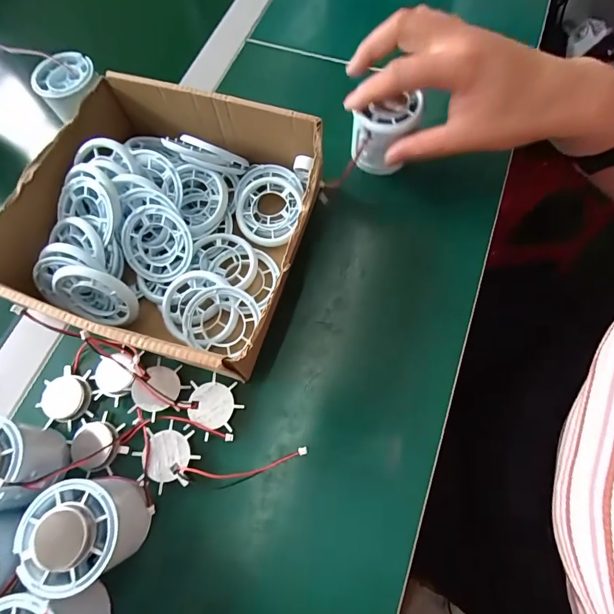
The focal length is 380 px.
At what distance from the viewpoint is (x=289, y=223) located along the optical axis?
31.2cm

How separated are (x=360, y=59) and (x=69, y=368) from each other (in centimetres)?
32.0

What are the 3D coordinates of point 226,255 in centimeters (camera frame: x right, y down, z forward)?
(-6.6, -4.1, 30.5)

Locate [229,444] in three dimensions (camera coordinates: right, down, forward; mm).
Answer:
(-54, 96, 261)

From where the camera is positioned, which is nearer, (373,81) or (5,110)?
(373,81)

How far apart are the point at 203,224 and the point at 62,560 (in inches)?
9.13

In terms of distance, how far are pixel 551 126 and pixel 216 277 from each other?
257 millimetres

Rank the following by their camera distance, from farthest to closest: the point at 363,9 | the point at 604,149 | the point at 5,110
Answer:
1. the point at 5,110
2. the point at 363,9
3. the point at 604,149

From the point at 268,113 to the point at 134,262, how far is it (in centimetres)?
15.5

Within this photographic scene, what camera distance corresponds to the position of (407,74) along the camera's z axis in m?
0.26

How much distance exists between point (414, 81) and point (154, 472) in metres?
0.32

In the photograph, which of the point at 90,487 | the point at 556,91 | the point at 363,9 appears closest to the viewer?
the point at 90,487

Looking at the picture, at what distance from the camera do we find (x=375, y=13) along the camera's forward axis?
645mm

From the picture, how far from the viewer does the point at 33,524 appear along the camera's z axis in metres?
0.21

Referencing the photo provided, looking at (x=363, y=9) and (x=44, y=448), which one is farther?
(x=363, y=9)

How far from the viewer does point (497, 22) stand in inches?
25.89

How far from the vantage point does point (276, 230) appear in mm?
313

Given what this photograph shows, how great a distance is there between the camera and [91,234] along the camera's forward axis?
0.28 meters

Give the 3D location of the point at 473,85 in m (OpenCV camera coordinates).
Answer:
(0.109, -0.146, 0.247)

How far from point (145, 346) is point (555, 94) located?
0.997 ft

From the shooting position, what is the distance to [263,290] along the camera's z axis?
0.986ft

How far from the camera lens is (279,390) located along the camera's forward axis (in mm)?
281

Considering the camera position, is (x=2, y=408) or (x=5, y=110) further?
(x=5, y=110)
